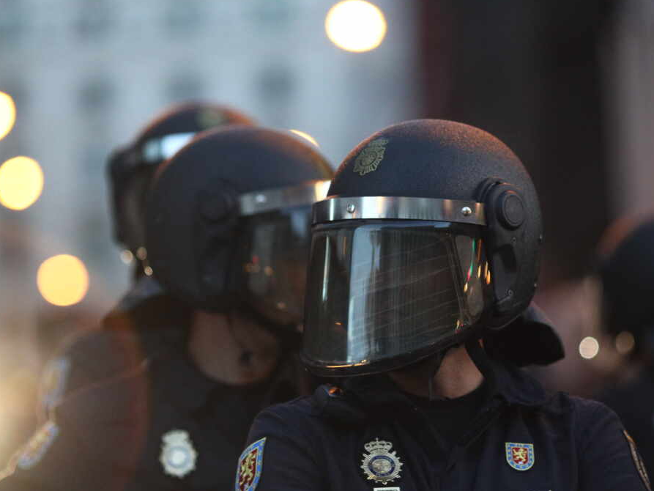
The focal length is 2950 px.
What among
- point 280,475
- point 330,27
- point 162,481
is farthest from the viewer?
point 330,27

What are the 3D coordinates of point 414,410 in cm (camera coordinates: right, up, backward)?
(17, -31, -562)

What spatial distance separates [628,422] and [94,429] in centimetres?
271

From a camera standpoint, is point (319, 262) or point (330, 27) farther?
point (330, 27)

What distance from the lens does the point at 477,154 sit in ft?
19.7

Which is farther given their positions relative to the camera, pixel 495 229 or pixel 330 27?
pixel 330 27

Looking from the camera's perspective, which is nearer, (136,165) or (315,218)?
(315,218)

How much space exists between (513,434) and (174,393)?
198 centimetres

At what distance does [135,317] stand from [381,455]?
9.24 ft

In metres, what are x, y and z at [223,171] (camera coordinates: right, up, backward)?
(-0.27, 0.19, -7.75)

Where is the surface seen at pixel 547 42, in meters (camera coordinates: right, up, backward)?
(4.19, 3.87, -56.20)

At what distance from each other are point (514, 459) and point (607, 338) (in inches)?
228

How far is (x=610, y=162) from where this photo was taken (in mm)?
55040

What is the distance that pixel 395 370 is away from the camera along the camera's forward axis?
5781 millimetres

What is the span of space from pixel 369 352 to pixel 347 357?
0.05m

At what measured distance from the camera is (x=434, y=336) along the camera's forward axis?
5.66 meters

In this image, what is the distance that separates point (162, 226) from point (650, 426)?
219cm

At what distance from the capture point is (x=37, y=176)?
2740cm

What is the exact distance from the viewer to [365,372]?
5.60m

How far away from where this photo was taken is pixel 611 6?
54230 mm

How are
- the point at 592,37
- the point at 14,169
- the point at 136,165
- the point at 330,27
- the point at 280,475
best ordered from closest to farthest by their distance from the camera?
1. the point at 280,475
2. the point at 136,165
3. the point at 330,27
4. the point at 14,169
5. the point at 592,37

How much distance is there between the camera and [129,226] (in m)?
10.1

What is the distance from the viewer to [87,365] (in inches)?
320
